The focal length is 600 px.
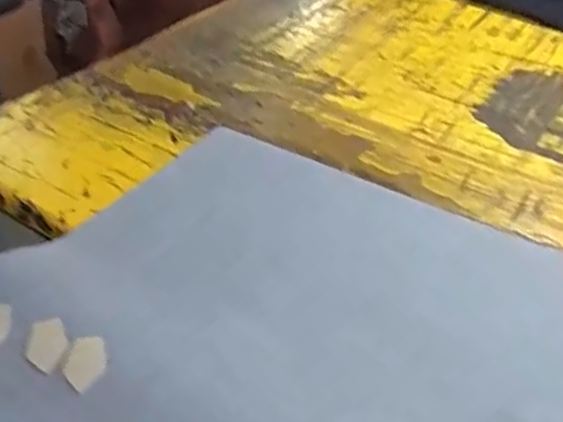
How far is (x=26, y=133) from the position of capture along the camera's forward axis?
3.187 ft

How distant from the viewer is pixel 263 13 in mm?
1508

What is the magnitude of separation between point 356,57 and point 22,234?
0.738 meters

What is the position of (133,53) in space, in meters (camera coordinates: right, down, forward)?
(-0.302, -0.322, 1.205)

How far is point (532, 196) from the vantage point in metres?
0.908

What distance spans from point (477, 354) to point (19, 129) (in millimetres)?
782

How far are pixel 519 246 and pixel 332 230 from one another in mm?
229

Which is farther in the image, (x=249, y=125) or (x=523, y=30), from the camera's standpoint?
(x=523, y=30)

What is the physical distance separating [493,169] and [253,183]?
15.20 inches

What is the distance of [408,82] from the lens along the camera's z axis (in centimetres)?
115.0

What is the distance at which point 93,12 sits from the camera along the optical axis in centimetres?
266.9

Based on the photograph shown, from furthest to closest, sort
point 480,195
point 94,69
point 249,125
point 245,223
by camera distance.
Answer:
point 94,69
point 249,125
point 480,195
point 245,223

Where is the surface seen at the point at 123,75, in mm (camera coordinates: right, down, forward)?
(-297, -256, 1105)

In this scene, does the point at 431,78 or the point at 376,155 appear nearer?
the point at 376,155

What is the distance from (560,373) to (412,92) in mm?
605

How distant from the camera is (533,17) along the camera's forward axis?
145.7cm

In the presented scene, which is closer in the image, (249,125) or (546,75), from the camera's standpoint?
(249,125)

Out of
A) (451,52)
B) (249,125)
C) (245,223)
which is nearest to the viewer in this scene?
(245,223)

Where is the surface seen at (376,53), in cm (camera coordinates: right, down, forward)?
(19.0, -31.9, 123.7)

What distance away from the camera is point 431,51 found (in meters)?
1.280

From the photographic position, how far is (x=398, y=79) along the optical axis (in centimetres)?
115.1

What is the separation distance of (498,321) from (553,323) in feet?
0.202

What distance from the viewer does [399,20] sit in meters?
1.378
